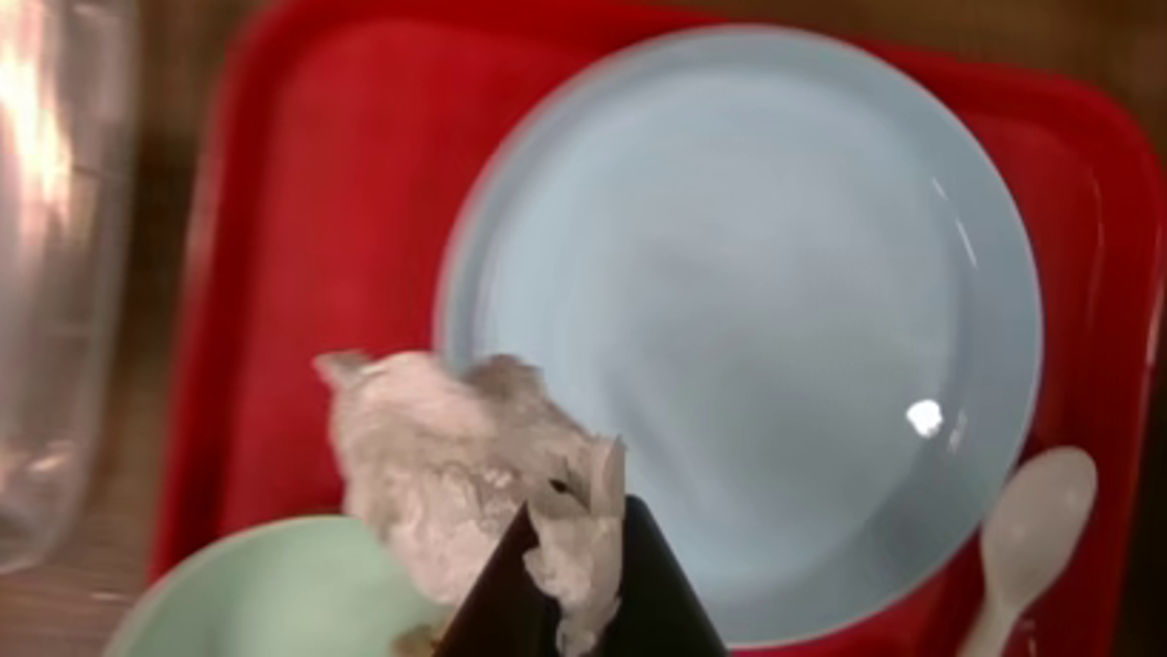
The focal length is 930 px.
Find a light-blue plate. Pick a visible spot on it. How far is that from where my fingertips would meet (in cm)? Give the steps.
Where the fingertips would meet: pixel (583, 542), depth ≈ 9.5 cm
Light-blue plate: pixel (740, 241), depth ≈ 29.2 cm
Ahead = object depth − fingertip depth = 29.2 − 9.5 = 19.7 cm
Right of the fingertips ≈ 4.7 cm
Down from the fingertips ≈ -2.5 cm
Straight-line distance = √(ahead² + right² + down²) = √(19.7² + 4.7² + (-2.5)²) = 20.4 cm
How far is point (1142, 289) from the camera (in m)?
0.298
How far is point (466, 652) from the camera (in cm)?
6.2
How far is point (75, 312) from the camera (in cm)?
27.1
